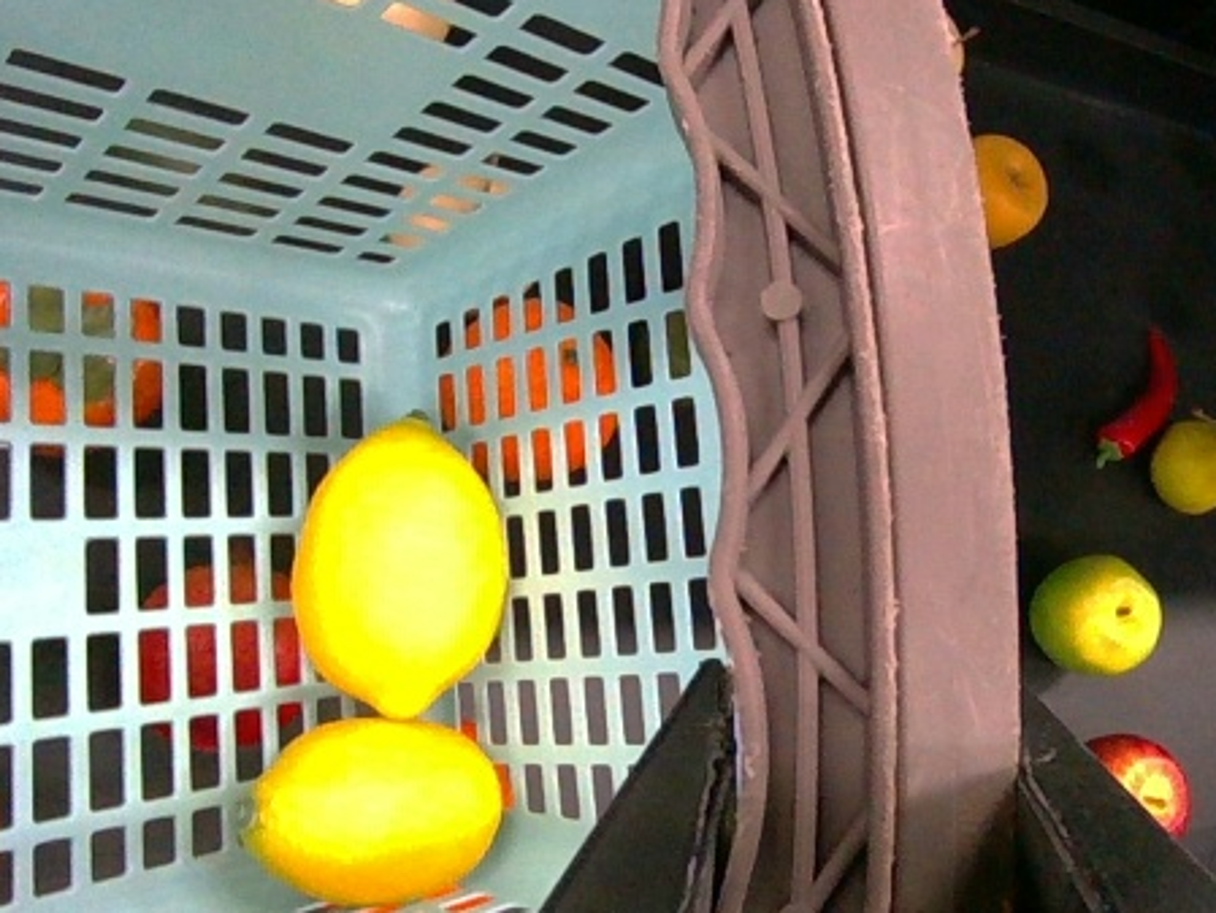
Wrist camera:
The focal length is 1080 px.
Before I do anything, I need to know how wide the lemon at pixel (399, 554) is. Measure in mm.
approximately 69 mm
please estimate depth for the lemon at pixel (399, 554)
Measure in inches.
approximately 12.0 in
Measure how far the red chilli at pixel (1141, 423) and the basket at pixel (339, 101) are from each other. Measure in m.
approximately 0.699 m
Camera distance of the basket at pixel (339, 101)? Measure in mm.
approximately 261 mm
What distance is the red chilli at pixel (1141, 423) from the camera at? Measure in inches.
approximately 32.8 in
